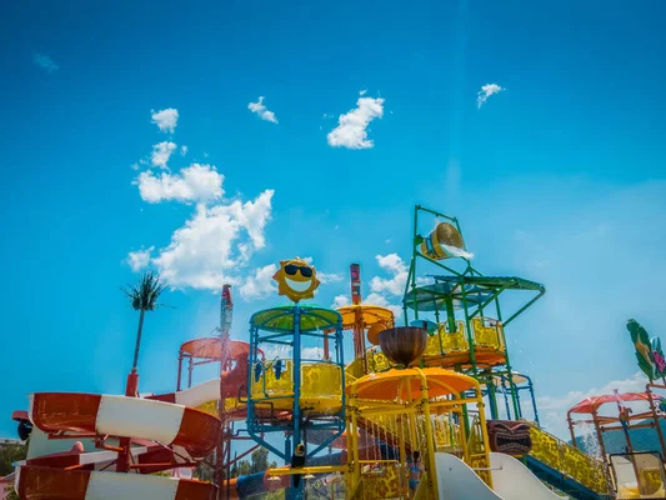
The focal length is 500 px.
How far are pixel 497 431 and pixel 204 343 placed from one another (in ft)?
35.6

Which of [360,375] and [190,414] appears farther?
[360,375]

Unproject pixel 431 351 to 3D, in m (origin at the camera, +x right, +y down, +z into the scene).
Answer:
(3.73, 3.87, 18.86)

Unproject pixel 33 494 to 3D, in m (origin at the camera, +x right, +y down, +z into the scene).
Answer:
(-5.73, 4.69, 9.74)

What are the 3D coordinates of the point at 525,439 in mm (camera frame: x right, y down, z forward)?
(5196, 5128, 13427)

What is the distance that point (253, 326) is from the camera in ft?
43.1

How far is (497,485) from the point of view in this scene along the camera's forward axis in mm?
11560

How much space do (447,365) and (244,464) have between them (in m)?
27.5

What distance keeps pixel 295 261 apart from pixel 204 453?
537 cm

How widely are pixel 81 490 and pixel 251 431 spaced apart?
152 inches

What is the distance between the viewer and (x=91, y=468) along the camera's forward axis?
11.8m

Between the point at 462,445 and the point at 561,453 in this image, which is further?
the point at 561,453

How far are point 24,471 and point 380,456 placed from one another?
960 centimetres

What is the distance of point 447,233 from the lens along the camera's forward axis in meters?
21.2

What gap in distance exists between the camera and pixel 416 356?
38.4 feet

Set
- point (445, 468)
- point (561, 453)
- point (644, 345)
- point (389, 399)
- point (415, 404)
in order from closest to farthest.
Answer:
point (445, 468) → point (415, 404) → point (389, 399) → point (561, 453) → point (644, 345)

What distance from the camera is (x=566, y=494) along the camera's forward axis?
17684 millimetres

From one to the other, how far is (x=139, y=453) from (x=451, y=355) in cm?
1113

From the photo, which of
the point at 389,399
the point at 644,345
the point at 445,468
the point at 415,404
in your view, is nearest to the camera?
the point at 445,468

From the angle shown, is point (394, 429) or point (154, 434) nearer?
point (154, 434)

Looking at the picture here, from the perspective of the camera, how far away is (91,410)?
983 centimetres

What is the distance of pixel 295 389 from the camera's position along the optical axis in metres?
11.9

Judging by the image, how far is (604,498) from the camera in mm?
15563
